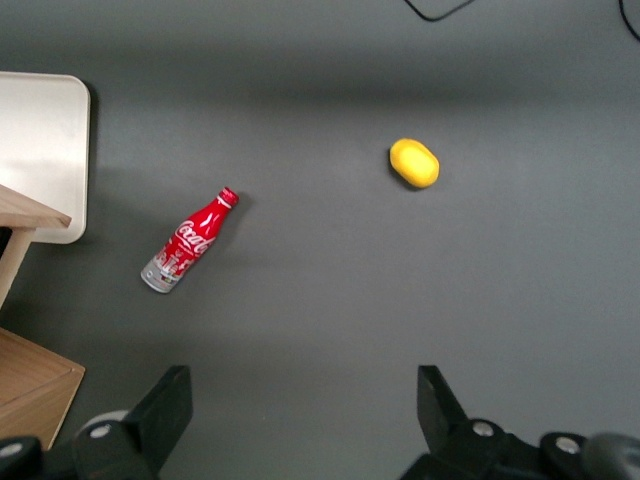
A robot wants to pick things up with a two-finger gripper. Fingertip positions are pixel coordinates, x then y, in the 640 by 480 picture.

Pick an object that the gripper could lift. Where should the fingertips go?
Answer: [[169, 226], [208, 265]]

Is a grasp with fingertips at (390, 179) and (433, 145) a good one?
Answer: Yes

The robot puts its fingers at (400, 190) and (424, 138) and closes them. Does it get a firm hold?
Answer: Yes

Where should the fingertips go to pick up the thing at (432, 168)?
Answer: [[395, 181], [430, 147]]

